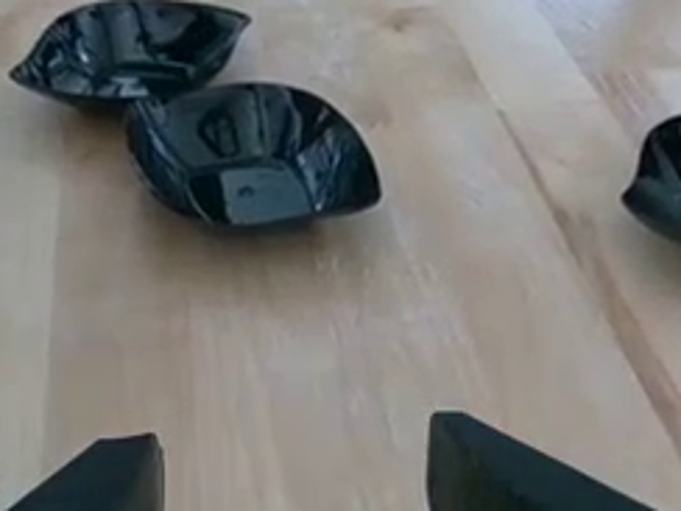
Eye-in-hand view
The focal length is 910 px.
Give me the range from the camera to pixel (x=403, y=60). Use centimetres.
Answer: Approx. 43.6 centimetres.
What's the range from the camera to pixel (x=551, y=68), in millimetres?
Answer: Approx. 435 millimetres.
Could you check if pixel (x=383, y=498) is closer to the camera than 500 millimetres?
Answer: Yes.
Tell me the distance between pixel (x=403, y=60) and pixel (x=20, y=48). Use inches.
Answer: Approx. 7.3 inches.
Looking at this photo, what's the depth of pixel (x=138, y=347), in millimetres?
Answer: Approx. 293 millimetres.
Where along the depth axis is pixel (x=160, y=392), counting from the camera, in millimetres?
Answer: Approx. 280 millimetres.
